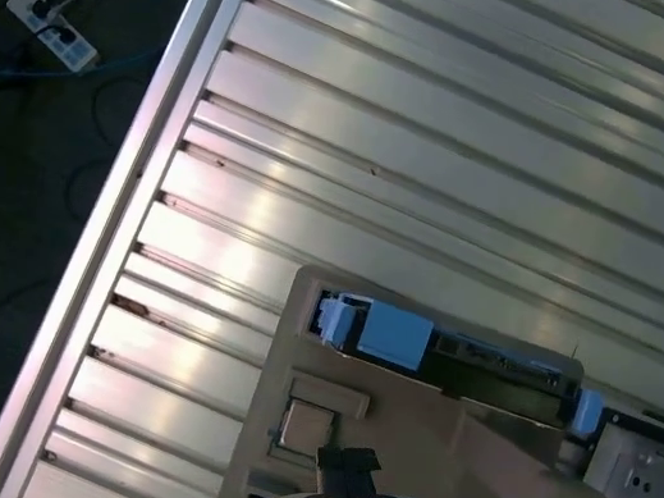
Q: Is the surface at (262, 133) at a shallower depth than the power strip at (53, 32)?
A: Yes.
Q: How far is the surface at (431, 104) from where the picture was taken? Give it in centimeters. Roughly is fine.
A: Around 38cm.
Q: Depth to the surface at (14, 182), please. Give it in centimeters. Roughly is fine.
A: Roughly 116cm.
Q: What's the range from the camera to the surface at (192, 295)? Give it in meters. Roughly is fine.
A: It's 0.35m away.
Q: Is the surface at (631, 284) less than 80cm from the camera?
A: Yes.
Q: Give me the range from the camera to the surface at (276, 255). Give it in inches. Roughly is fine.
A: Roughly 14in.
